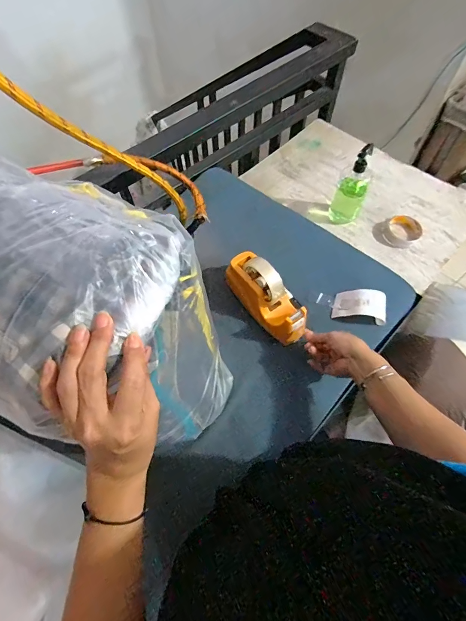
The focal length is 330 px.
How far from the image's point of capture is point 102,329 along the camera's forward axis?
0.25 meters

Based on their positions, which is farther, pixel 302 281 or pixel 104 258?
pixel 302 281

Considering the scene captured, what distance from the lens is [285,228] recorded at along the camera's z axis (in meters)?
0.79

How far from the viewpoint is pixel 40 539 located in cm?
46.4

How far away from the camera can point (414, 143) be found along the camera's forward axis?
6.547ft

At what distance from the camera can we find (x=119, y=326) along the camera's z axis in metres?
0.27

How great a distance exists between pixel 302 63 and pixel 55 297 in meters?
1.12

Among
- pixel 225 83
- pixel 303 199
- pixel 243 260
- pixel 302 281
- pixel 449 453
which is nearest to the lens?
pixel 449 453

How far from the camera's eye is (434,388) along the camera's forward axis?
0.74 metres

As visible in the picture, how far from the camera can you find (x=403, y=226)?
83.5 centimetres

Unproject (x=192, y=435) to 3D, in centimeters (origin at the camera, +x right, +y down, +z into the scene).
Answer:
(-6.8, 20.0, 53.4)

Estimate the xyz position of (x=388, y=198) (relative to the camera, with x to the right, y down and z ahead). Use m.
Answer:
(0.418, -0.307, 0.908)

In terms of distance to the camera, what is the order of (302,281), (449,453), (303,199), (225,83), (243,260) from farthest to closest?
(225,83) → (303,199) → (302,281) → (243,260) → (449,453)

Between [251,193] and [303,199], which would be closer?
[251,193]

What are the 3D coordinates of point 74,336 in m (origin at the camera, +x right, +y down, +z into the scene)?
(-0.122, 0.019, 0.245)

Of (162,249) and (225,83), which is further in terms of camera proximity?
(225,83)

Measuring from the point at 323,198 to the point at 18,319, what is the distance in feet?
2.75

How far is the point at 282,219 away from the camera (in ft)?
2.59

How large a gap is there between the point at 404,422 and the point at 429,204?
0.69m

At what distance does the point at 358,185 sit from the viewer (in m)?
0.80

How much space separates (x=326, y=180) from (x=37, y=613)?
1.05 m

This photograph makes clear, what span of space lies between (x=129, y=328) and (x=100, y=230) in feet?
0.31

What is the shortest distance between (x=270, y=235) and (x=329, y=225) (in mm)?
170
